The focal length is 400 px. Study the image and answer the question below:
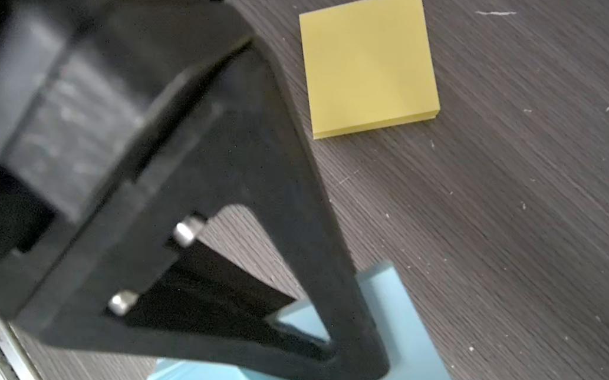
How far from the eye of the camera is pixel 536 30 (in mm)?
254

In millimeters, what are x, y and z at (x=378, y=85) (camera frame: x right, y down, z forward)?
(44, -58, 250)

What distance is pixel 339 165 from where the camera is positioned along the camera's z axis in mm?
255

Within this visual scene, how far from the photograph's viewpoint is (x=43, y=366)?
0.848 ft

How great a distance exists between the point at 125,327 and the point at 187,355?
0.051ft

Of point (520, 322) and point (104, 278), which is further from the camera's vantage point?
point (520, 322)

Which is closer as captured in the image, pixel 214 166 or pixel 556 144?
pixel 214 166

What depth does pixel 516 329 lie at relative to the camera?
22.6 cm

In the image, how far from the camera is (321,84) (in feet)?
0.837

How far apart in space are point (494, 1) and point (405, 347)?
234 millimetres

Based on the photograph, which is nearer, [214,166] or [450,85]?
[214,166]

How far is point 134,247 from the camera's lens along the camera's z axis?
67 mm

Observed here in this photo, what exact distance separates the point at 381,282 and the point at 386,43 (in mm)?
193

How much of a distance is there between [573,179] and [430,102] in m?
0.090

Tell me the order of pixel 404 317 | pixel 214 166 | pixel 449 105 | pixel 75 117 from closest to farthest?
pixel 75 117 → pixel 214 166 → pixel 404 317 → pixel 449 105

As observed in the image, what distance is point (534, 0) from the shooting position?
25.7 cm

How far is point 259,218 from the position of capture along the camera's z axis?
2.79 inches

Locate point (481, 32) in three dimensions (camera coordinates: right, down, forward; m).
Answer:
(0.108, -0.089, 0.258)

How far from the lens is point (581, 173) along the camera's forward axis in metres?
0.236

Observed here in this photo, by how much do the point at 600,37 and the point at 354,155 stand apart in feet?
0.507

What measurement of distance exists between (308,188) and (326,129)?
181 mm

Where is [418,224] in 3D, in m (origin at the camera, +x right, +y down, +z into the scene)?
(0.068, 0.020, 0.242)

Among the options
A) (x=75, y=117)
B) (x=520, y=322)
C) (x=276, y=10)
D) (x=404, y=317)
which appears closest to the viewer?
(x=75, y=117)
